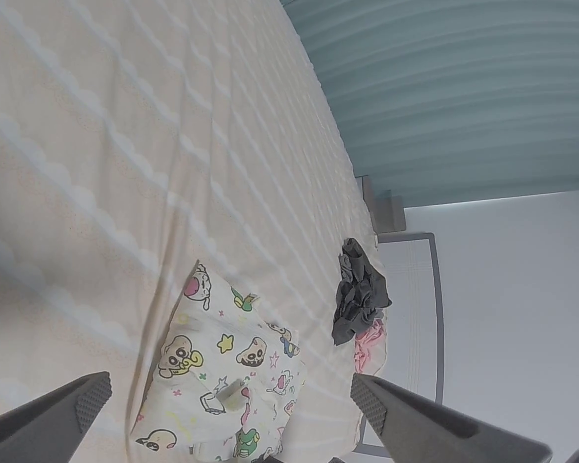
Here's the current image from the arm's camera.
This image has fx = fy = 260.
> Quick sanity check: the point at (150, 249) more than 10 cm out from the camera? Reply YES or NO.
YES
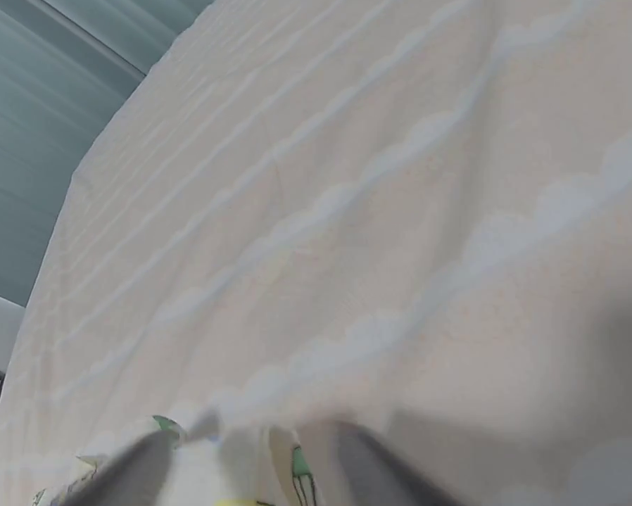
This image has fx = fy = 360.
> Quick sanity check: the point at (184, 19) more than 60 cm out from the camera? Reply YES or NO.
YES
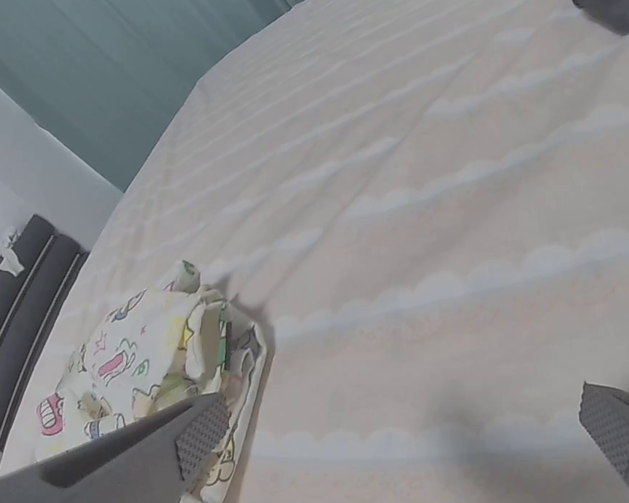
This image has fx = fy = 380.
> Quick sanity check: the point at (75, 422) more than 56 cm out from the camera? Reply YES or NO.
NO
